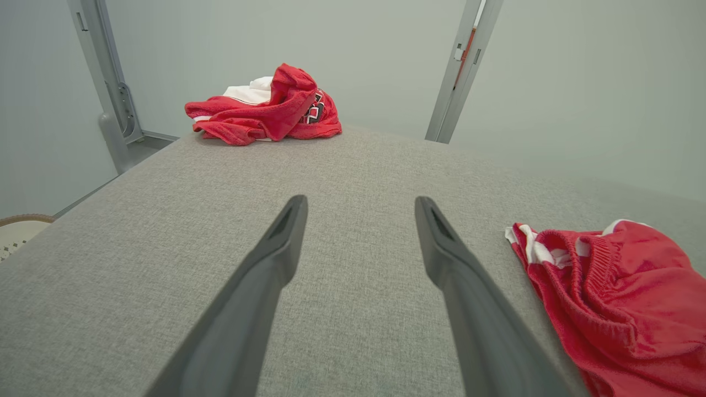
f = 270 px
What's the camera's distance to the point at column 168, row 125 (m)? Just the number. 0.913
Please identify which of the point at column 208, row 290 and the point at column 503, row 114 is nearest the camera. point at column 208, row 290
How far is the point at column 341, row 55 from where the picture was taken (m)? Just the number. 0.708
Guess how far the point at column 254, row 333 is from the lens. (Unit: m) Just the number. 0.063
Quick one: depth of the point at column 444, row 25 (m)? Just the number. 0.635
